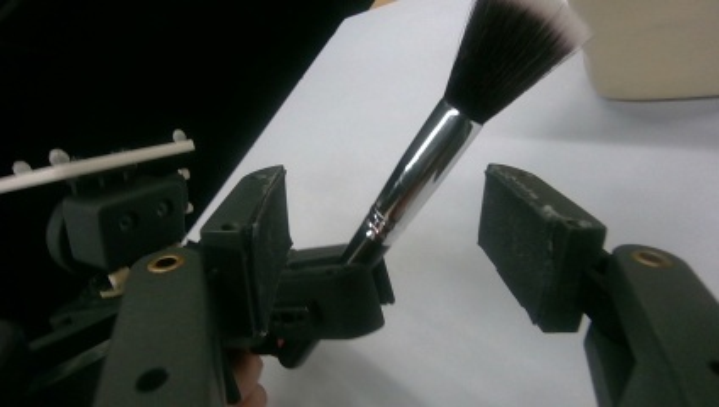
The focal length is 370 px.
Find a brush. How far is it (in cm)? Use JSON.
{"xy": [523, 36], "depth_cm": 7.8}
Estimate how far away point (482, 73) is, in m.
0.085
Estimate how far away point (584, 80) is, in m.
0.240
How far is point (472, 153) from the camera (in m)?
0.265
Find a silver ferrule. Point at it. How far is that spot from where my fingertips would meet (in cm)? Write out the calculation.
Where the fingertips would meet: pixel (388, 224), depth ≈ 11.2 cm
Silver ferrule: pixel (448, 131), depth ≈ 9.6 cm
Forward = object depth − fingertip depth = 9.6 − 11.2 = -1.6 cm
Right of the fingertips ≈ 1.5 cm
Down from the fingertips ≈ -2.5 cm
Distance = √(forward² + right² + down²) = √((-1.6)² + 1.5² + (-2.5)²) = 3.3 cm
